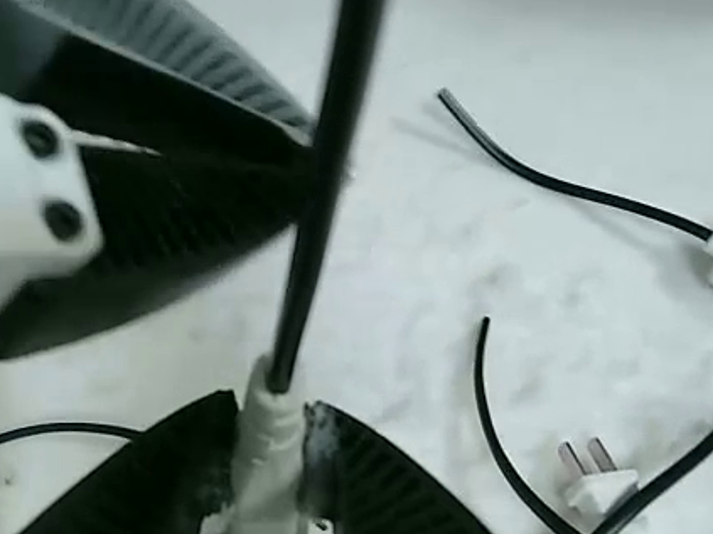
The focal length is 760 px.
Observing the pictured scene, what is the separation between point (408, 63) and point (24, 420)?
0.777 feet

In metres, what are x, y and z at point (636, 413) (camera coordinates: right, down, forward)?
(0.096, 0.051, 0.268)

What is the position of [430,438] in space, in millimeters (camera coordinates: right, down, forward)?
(25, 58, 257)

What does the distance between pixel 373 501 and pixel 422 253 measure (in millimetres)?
205

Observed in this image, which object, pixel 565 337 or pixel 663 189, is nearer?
pixel 565 337

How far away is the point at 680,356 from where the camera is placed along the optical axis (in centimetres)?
28.3

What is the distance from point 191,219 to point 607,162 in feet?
0.896

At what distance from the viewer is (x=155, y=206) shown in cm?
9.8

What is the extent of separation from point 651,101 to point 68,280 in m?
0.334

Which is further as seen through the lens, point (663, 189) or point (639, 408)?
point (663, 189)

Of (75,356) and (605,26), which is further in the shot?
(605,26)

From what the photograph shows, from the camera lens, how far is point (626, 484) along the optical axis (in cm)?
24.0

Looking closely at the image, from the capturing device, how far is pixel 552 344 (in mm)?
283

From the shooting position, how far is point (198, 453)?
115 millimetres

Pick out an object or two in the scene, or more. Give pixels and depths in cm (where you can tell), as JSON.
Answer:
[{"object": "held plug", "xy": [263, 504], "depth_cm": 12.3}, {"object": "black cord", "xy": [326, 164]}]

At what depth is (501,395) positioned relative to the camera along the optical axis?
0.269 meters

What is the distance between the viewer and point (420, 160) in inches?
13.17

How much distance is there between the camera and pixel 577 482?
0.789 feet
